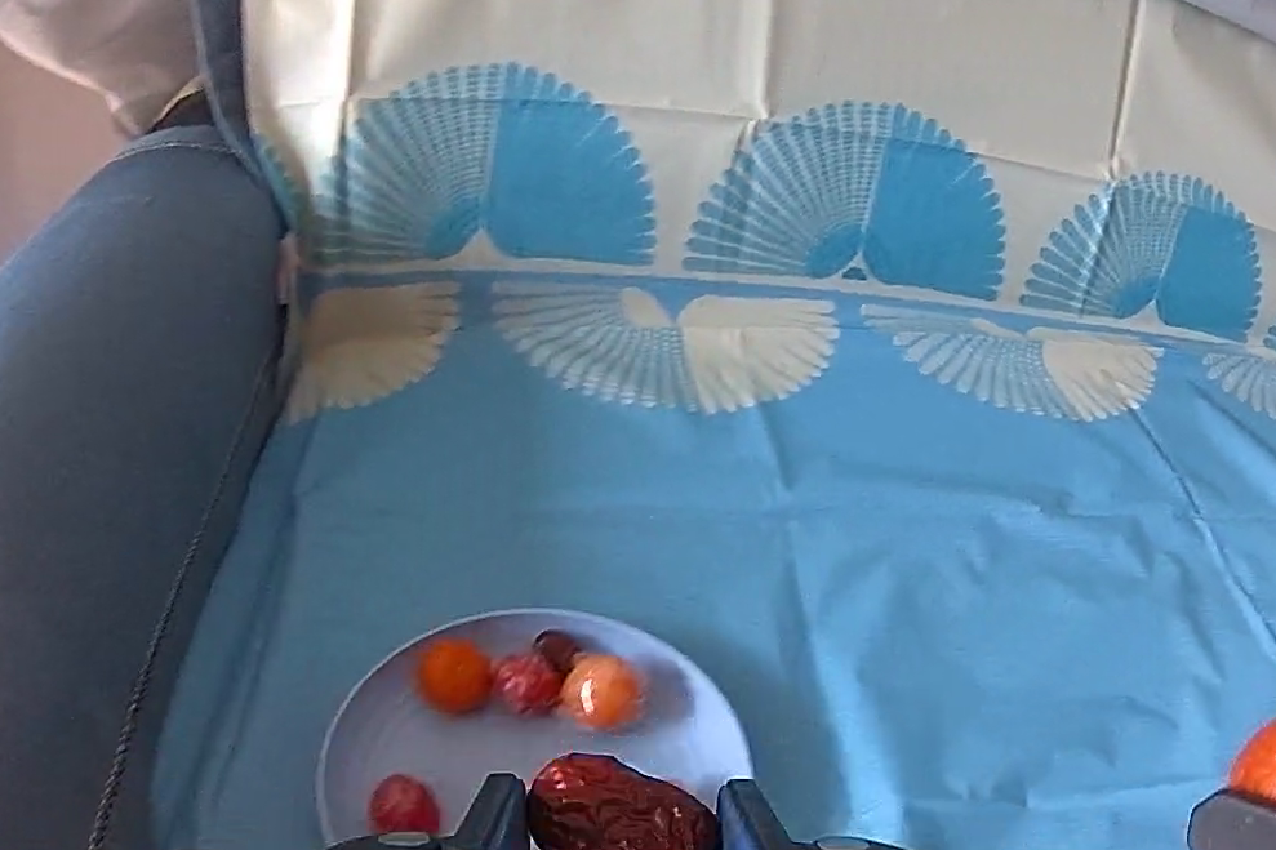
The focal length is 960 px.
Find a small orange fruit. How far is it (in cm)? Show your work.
Position in the image: (452, 676)
Edges: (453, 636), (453, 715)
Size in pixels = 715 − 636 = 79 px
Actual size ≈ 3.9 cm
Depth = focal length × actual size / size in pixels = 960 × 3.9 / 79 = 47.4 cm
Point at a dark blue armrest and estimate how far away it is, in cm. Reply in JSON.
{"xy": [12, 555], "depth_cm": 35.2}
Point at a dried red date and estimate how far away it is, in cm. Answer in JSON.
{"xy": [621, 845], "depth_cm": 13.5}
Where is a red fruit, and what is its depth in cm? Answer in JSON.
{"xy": [527, 682], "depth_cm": 46.2}
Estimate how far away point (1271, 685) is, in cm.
49.9
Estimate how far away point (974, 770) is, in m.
0.457
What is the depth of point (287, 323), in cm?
67.0
